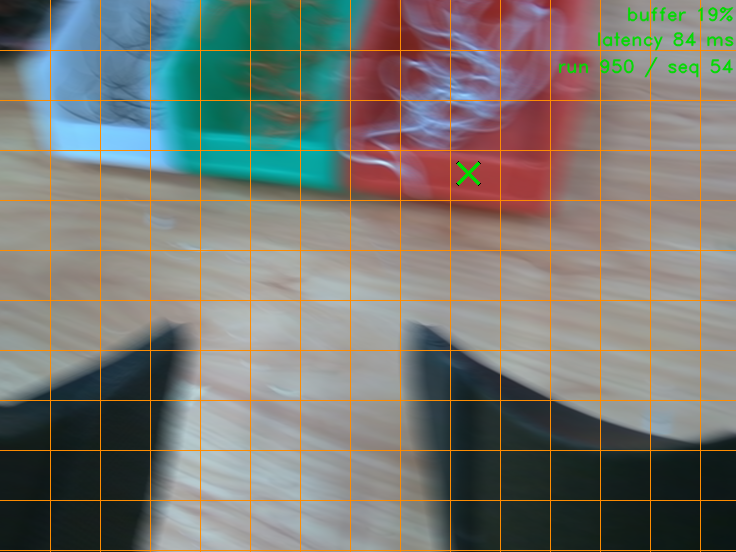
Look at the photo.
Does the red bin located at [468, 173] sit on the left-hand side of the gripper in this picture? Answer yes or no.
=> No.
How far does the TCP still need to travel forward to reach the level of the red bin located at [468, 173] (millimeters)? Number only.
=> 137
